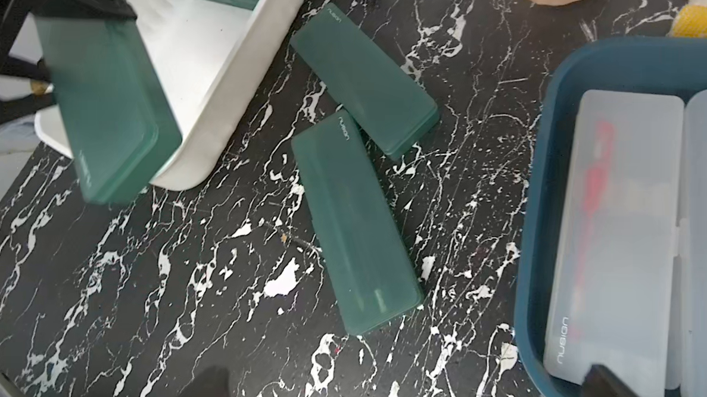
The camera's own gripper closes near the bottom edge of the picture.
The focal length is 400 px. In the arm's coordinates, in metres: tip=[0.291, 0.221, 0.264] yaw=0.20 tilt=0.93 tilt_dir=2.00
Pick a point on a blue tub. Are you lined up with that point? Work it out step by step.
Blue tub: pixel (667, 66)
Spot straight below the gripper: (497, 367)
Offset right in the image ~ 0.145 m
Offset up in the image ~ 0.191 m
Image right, in the arm's axes = (cos(yaw), sin(yaw)) = (cos(0.20), sin(0.20)) = (0.980, 0.199)
Image up, in the arm's axes = (-sin(yaw), cos(yaw)) = (-0.199, 0.980)
Move = offset right * image right + offset up * image up = 0.145 * (0.980, 0.199) + 0.191 * (-0.199, 0.980) = (0.104, 0.216) m
Target = tip + move = (0.291, 0.221) + (0.104, 0.216) = (0.395, 0.437) m
Distance to move = sqrt(0.104**2 + 0.216**2) = 0.240 m
Lined up (within 0.02 m)? 0.240 >= 0.02, so no
